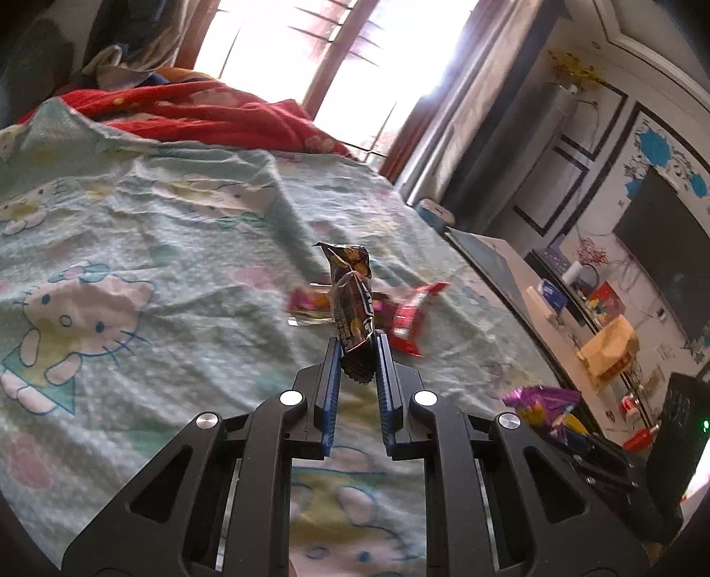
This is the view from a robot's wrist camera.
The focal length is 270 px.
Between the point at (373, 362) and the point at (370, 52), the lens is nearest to the point at (373, 362).
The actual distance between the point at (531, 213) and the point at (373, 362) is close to 2.647 m.
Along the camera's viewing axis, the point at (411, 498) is 0.118 m out.
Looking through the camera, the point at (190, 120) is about 0.295 m away.
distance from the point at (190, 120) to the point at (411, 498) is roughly 0.488 m
